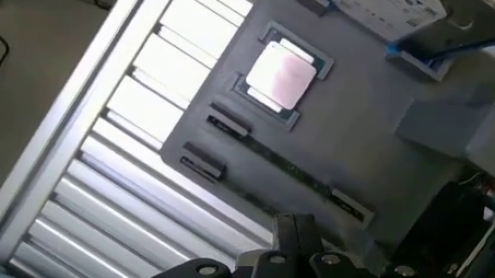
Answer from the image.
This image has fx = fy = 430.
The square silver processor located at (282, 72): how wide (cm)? 4.2 cm wide.
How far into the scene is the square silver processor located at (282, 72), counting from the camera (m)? 0.319 m from the camera.
